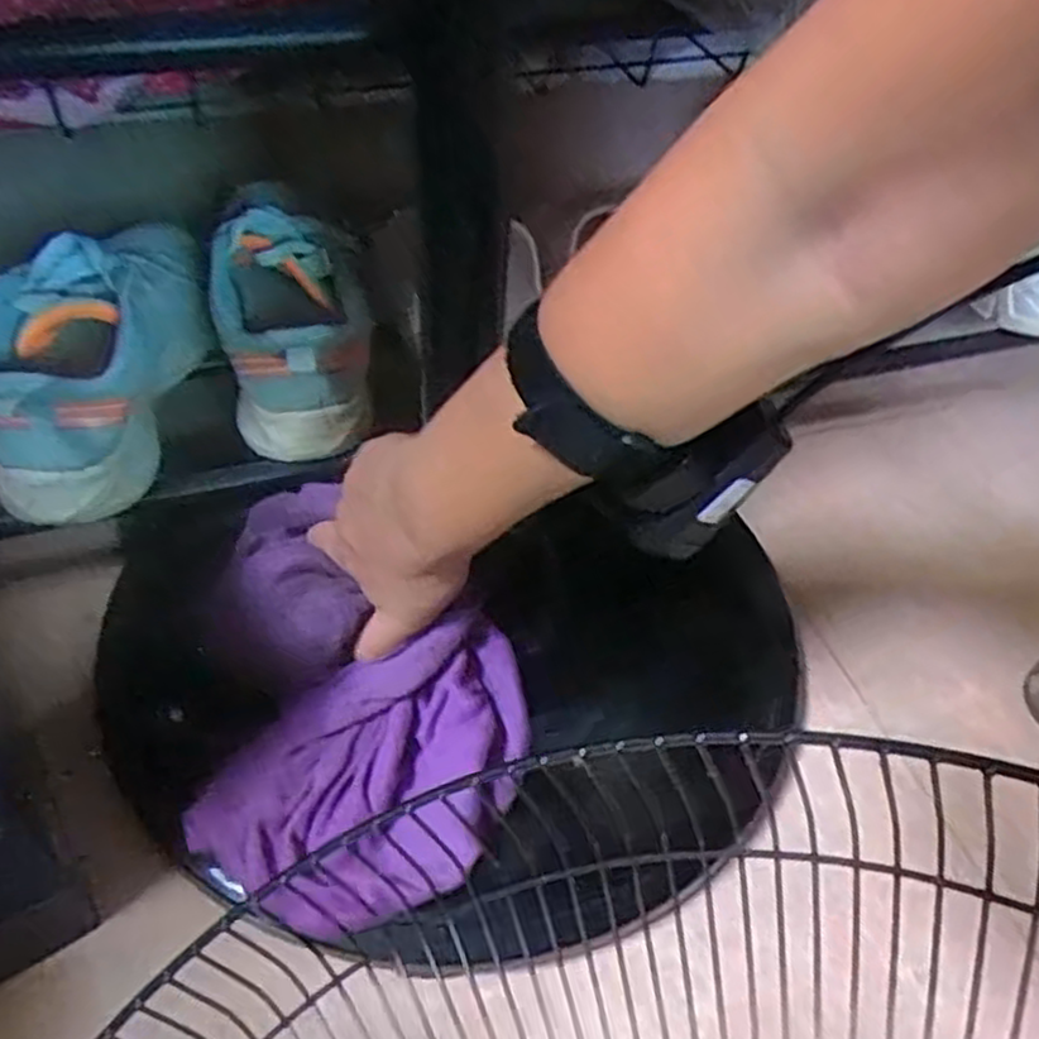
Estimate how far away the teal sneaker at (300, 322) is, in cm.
54.4
